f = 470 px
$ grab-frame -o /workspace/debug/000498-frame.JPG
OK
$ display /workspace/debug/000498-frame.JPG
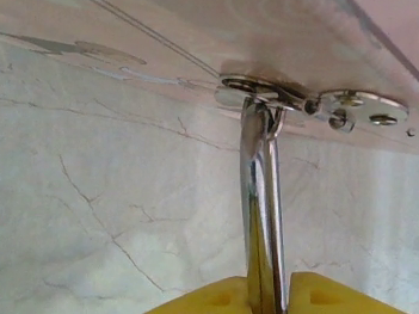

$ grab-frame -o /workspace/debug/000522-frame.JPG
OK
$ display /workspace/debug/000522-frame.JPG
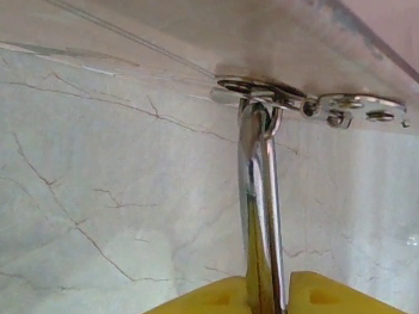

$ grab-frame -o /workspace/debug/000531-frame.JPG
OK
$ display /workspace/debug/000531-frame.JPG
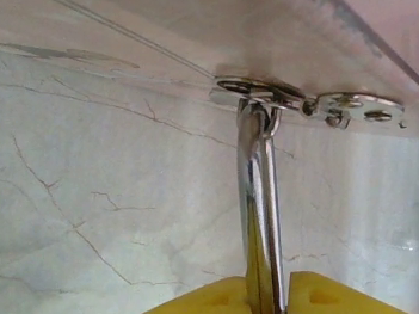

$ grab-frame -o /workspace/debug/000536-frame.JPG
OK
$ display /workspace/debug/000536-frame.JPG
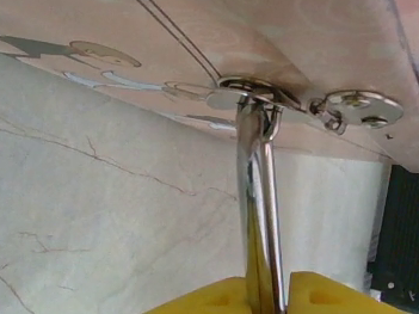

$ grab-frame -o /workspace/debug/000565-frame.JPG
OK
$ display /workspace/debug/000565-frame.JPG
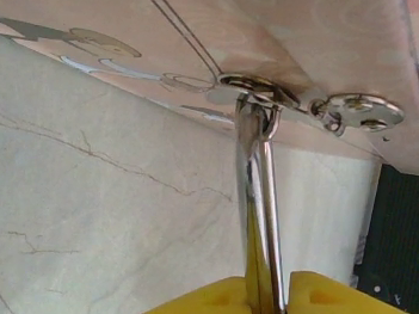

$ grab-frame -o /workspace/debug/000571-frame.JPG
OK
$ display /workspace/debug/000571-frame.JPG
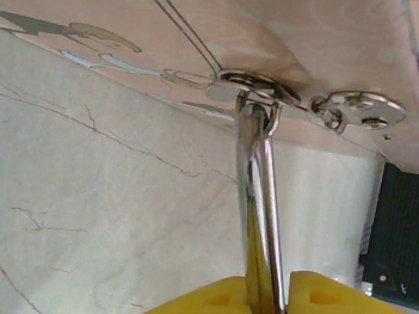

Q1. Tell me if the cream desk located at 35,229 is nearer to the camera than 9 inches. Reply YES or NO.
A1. YES

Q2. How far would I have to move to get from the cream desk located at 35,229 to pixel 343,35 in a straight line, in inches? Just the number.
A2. 3.7

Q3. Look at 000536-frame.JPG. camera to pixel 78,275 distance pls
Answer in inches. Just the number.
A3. 5.8

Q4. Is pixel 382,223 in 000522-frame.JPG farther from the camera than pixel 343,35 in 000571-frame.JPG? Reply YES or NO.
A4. YES

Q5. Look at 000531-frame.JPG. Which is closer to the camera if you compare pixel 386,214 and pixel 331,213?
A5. pixel 331,213

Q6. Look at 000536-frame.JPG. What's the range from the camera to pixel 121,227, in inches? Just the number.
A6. 6.3

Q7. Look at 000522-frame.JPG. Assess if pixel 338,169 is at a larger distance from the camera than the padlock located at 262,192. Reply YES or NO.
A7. YES

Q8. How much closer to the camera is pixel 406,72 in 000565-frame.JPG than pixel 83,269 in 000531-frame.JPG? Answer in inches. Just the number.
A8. 2.7

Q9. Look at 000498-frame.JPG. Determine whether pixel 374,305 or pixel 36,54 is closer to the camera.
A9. pixel 374,305

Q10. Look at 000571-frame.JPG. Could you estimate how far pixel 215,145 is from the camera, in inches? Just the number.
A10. 7.6

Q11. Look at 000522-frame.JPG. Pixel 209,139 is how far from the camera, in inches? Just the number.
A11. 6.7

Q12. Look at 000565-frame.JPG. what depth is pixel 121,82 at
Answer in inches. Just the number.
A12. 5.1

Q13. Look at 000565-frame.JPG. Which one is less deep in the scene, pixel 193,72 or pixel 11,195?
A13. pixel 193,72

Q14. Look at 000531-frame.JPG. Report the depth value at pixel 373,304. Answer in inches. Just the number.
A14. 2.9

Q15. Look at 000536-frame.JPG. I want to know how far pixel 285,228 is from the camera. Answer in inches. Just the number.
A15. 11.5

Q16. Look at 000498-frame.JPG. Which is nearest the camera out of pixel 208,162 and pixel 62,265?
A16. pixel 62,265

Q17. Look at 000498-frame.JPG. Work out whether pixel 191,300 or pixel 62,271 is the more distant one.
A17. pixel 62,271

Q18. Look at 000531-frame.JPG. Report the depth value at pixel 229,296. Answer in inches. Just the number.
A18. 3.3

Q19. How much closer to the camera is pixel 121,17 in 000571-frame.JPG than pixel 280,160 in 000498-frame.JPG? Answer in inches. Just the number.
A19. 5.0

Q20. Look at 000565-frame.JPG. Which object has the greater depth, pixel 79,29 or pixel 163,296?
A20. pixel 163,296

